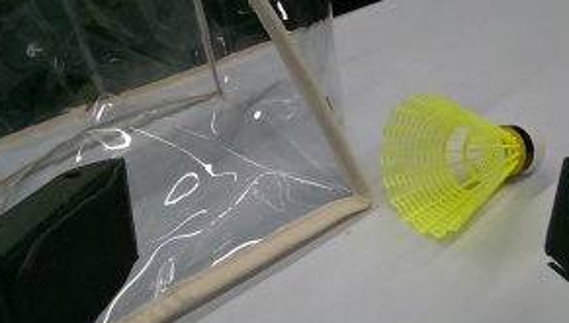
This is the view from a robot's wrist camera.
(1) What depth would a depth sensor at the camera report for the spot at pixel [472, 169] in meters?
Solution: 0.21 m
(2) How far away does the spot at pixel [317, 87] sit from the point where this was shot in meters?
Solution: 0.21 m
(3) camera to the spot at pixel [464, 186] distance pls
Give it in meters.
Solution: 0.21 m
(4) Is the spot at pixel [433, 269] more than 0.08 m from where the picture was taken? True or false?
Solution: true
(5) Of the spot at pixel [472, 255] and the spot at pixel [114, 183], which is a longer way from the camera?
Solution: the spot at pixel [472, 255]
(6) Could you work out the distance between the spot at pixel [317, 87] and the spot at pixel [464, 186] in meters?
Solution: 0.09 m
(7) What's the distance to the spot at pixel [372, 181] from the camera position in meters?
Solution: 0.23 m
